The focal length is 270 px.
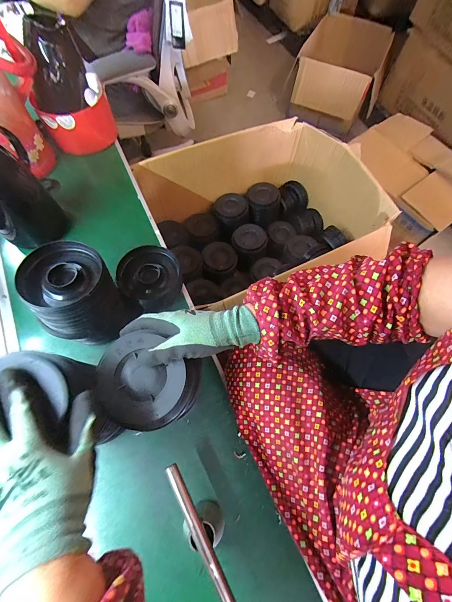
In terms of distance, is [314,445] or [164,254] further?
[164,254]

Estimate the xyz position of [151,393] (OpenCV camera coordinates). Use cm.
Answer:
(-9.2, 11.5, 33.1)

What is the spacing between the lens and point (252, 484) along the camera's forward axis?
437mm

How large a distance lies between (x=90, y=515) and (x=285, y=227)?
943 millimetres

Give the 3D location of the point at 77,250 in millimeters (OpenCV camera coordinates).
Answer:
(-244, -83, 455)

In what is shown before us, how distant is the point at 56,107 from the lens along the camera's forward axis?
69.3 centimetres

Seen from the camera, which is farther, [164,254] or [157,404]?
[164,254]

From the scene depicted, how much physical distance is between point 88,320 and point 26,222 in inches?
11.48

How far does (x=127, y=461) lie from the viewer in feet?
1.463

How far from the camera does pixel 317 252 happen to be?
0.831 m

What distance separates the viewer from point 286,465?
374 millimetres

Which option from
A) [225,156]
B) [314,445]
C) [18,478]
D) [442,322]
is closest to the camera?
[18,478]

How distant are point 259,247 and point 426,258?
675 millimetres

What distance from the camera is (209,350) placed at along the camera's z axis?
32.6cm

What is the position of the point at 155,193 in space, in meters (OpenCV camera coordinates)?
(-0.221, -0.338, 0.872)

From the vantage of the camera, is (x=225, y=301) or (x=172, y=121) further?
(x=172, y=121)

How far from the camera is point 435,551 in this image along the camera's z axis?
165 mm

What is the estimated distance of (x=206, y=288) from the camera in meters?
0.835

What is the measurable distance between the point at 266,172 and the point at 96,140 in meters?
0.555

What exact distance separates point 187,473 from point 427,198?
1.455 m

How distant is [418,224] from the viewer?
1.209m

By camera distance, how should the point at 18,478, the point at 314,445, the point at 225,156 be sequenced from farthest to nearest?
1. the point at 225,156
2. the point at 314,445
3. the point at 18,478

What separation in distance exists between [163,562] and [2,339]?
482 millimetres
